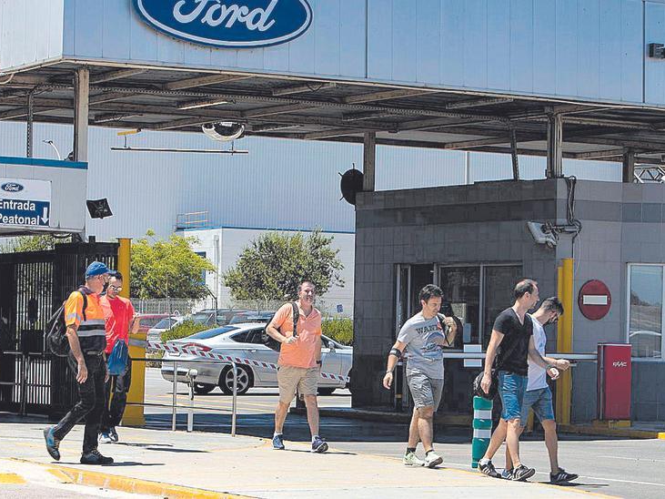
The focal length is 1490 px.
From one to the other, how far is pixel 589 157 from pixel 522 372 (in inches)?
696

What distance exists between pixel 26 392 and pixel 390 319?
6592 millimetres

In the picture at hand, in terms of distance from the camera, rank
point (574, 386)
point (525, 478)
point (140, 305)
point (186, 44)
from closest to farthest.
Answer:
point (525, 478), point (186, 44), point (574, 386), point (140, 305)

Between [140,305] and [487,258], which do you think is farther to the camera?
[140,305]

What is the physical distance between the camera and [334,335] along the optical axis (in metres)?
56.6

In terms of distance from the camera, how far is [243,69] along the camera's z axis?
59.1 ft

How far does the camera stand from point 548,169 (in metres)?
22.7

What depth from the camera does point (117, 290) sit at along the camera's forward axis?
14.1 meters

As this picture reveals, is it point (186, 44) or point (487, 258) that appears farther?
point (487, 258)

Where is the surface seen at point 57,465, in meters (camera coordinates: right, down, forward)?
(-2.45, 1.92, 13.34)

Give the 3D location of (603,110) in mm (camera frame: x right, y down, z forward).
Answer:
(4092, -2094, 22515)

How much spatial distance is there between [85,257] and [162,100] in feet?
15.3

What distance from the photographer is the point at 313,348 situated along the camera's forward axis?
50.9ft

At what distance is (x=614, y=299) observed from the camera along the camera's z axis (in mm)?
22061

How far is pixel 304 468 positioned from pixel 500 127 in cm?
1274

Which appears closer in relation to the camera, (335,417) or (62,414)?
(62,414)

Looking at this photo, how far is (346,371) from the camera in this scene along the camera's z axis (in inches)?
1216

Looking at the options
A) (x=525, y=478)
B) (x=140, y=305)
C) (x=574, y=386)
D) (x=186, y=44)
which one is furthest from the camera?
(x=140, y=305)

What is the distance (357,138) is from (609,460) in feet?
41.2

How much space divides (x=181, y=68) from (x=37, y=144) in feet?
163

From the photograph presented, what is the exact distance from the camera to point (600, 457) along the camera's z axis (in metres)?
16.9

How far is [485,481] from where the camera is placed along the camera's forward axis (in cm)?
1281

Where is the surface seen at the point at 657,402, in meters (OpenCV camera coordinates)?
(4.84, 2.27, 22.21)
